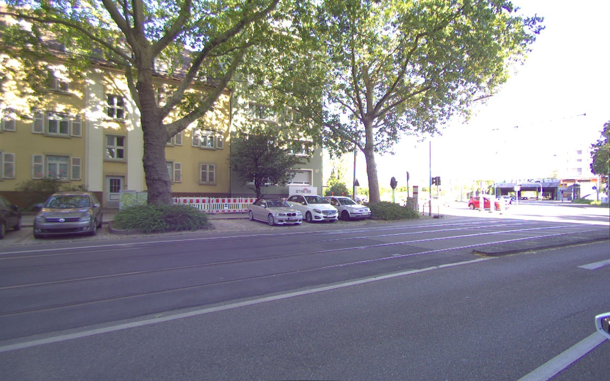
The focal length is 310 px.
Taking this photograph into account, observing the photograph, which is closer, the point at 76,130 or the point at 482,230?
the point at 482,230

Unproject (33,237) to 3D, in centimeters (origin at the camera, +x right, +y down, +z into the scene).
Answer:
(-931, 146, 1064)

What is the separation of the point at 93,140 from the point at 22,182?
4.83 metres

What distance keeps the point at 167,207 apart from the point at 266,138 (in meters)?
17.3

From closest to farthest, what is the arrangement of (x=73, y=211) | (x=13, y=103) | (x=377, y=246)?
(x=377, y=246) → (x=73, y=211) → (x=13, y=103)

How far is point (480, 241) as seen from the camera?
9472mm

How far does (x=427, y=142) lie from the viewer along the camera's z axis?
2415cm

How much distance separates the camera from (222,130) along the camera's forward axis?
91.1ft

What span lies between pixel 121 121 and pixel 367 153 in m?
18.4

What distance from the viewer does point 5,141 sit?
2003 cm

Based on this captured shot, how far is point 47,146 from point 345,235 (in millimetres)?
22015

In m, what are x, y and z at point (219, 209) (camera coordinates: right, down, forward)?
(-5.97, 1.05, 21.23)

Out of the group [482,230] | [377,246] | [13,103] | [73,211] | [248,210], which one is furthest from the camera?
[13,103]

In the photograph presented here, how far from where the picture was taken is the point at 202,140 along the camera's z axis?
89.4 feet

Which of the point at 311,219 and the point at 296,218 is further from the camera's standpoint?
the point at 311,219

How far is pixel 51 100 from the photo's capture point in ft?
70.0

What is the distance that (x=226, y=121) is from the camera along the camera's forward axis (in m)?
28.0

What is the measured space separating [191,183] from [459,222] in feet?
67.2

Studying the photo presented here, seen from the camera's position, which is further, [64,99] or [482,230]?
[64,99]

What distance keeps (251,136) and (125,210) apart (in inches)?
460

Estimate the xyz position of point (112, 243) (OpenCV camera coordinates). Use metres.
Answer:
(-5.42, 1.35, 8.72)

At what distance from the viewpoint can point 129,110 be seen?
77.6 feet

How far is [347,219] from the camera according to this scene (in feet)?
60.5
